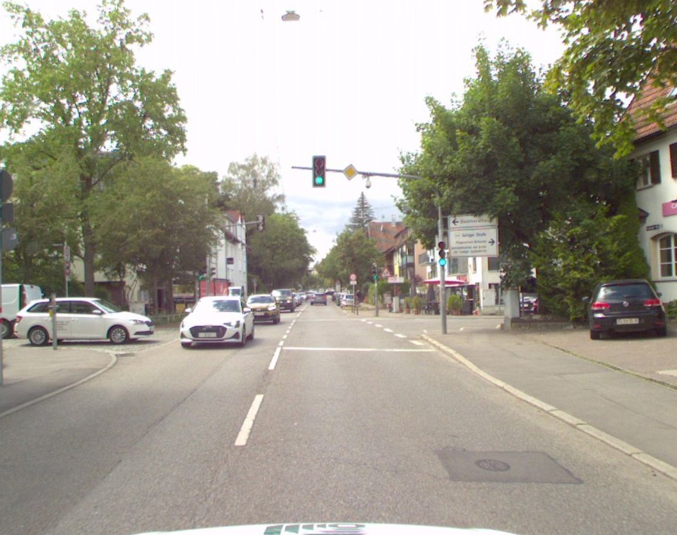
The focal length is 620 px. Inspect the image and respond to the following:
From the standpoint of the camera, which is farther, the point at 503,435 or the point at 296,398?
the point at 296,398

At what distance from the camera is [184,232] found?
2969 centimetres

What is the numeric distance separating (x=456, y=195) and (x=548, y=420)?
1365 centimetres

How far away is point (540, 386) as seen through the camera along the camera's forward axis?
10099 millimetres

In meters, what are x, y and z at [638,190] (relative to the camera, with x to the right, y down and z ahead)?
(10.01, -2.52, 21.50)

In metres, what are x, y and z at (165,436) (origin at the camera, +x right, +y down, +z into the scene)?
(-1.91, 1.83, 6.69)

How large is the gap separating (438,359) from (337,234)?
44.3 metres

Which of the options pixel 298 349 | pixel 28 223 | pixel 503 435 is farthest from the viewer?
pixel 28 223

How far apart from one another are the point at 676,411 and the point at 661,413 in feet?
0.74

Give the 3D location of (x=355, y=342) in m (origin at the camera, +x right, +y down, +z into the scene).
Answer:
(0.52, 2.29, 19.22)

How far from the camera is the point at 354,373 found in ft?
38.7

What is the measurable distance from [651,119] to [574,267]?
1263 centimetres

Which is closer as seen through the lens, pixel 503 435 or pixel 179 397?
pixel 503 435

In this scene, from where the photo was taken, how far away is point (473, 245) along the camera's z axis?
68.6 feet

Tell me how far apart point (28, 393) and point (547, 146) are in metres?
17.0

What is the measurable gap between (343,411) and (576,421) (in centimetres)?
280

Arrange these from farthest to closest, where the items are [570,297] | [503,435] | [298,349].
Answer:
[570,297] → [298,349] → [503,435]

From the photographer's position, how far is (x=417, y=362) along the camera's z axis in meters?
13.8

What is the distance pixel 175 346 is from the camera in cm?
1781

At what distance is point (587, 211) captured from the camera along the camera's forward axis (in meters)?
20.2

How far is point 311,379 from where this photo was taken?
36.0 ft

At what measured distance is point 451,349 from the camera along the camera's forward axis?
51.1 feet

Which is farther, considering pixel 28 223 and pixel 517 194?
pixel 28 223
